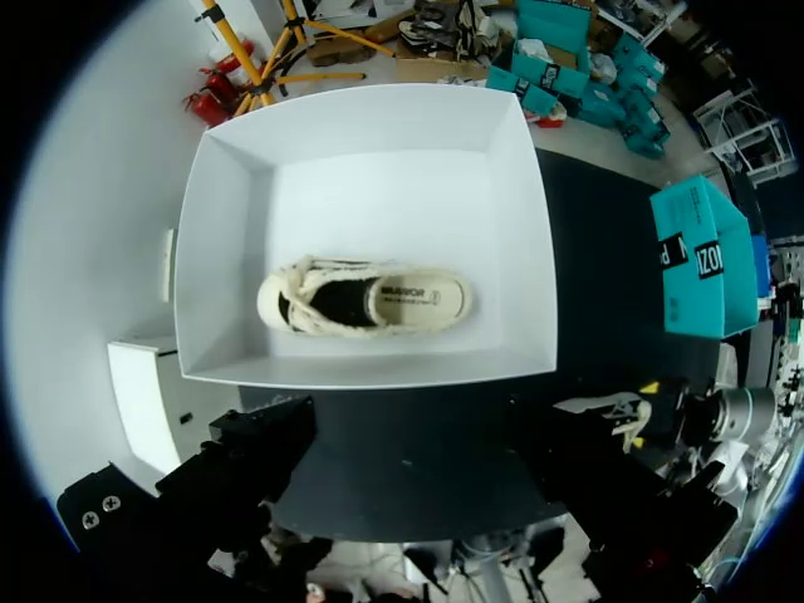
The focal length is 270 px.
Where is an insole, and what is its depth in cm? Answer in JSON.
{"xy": [411, 300], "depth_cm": 31.6}
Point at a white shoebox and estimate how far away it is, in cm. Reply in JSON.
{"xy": [417, 175], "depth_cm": 33.9}
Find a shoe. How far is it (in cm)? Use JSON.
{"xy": [319, 295], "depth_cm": 28.8}
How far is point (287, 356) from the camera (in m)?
0.341
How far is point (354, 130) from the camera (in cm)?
27.8
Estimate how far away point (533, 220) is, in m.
0.230
